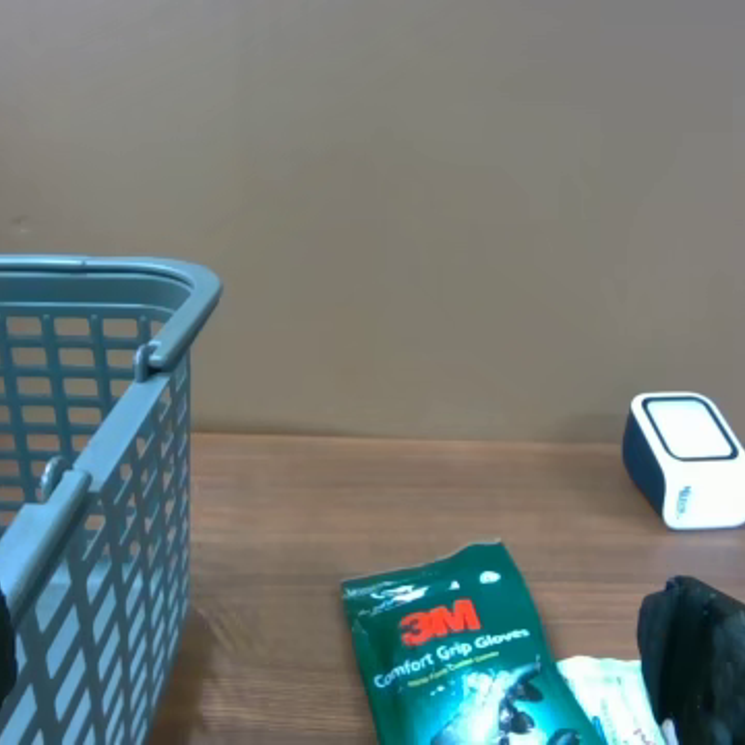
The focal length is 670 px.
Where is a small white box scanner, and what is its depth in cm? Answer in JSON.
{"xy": [688, 458], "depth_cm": 62.5}
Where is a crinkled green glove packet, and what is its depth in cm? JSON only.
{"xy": [466, 686], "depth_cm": 43.5}
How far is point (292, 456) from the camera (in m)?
0.751
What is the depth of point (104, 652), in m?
0.317
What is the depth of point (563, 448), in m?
0.763
